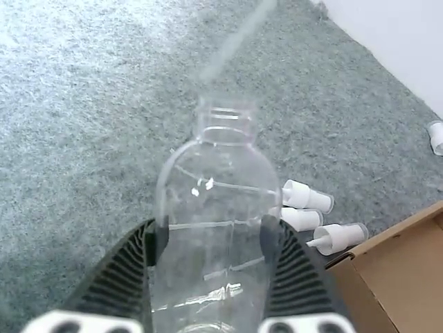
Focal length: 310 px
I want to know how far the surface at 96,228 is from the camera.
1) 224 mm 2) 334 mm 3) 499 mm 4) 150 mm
1

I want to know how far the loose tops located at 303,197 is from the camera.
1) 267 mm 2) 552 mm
1

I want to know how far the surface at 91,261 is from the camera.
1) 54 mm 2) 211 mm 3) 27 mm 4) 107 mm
2

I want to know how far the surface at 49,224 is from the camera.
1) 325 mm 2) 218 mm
2

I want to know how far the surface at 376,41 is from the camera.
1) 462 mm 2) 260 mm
1

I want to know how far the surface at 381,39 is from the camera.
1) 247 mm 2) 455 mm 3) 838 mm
2

